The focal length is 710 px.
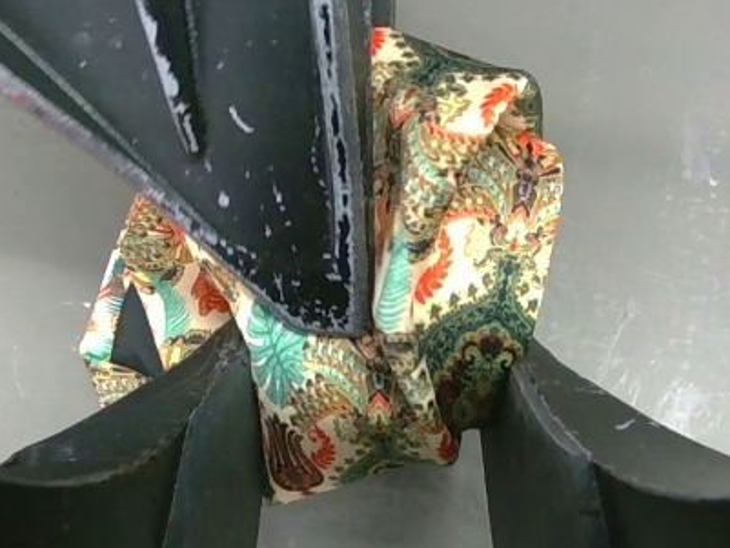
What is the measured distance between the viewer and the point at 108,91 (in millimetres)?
90

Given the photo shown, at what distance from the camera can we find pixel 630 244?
0.498ft

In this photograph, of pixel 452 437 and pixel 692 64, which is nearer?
pixel 452 437

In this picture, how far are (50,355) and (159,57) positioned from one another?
0.103 metres

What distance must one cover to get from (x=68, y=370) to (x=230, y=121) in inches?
3.88

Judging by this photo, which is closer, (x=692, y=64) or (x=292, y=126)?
(x=292, y=126)

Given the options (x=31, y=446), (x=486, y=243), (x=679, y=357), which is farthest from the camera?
(x=679, y=357)

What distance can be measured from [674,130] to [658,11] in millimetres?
28

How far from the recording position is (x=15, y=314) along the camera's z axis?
16.6cm

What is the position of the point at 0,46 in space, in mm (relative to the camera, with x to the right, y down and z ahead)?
(-45, -28, 86)

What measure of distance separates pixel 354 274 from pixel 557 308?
0.065 metres

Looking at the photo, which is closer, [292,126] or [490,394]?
[292,126]

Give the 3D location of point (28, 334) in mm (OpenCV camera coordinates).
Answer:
(-78, 14, 166)

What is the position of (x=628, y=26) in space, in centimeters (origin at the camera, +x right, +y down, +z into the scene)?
(6.0, -5.6, 15.7)

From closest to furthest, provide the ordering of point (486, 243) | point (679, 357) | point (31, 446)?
point (31, 446) → point (486, 243) → point (679, 357)

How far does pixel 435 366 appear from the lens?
0.361 feet

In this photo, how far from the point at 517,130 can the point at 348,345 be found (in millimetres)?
43

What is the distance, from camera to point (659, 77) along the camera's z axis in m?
0.155

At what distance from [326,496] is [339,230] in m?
0.077

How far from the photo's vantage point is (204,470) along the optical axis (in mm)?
89

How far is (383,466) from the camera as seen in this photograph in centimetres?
12.6

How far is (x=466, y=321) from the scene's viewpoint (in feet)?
0.360

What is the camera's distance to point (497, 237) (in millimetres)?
110
